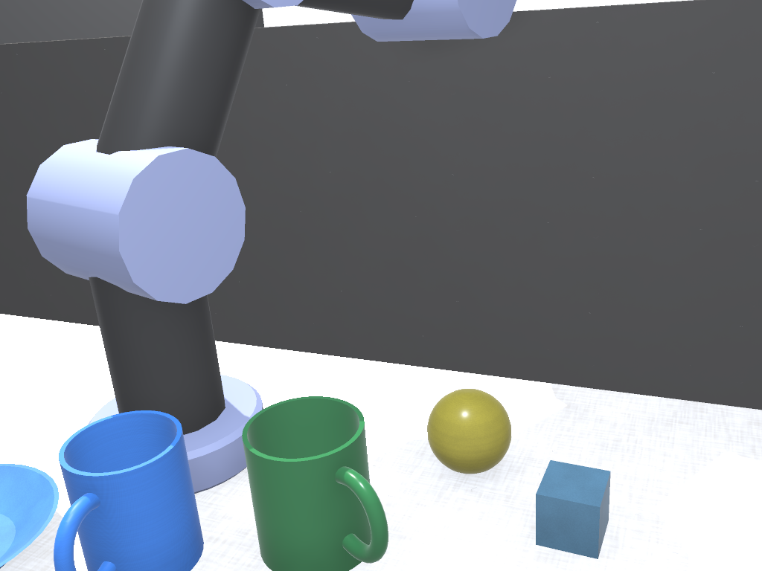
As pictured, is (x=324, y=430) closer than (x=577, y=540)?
No

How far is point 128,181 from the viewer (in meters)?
0.46

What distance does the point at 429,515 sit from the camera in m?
0.50

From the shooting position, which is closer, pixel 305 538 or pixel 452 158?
pixel 305 538

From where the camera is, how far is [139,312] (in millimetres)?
516

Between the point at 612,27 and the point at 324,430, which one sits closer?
the point at 324,430

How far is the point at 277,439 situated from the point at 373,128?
39.5 cm

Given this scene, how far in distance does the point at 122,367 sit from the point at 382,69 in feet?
1.30

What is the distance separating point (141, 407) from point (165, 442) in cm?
6.4

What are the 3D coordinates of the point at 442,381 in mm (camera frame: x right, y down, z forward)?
(55, 85, 676)

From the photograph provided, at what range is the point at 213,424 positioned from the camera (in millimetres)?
566

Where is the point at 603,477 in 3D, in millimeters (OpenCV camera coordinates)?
(137, 118, 467)

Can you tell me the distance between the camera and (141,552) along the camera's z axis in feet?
1.46

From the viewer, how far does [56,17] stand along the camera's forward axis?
2.26 metres

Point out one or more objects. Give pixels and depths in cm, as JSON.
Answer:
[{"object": "block", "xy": [572, 508], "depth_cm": 44.9}, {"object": "ball", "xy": [469, 431], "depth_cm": 51.2}]

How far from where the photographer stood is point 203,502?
53.5 centimetres

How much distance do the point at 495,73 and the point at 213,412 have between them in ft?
1.32

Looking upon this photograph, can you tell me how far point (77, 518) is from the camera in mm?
411
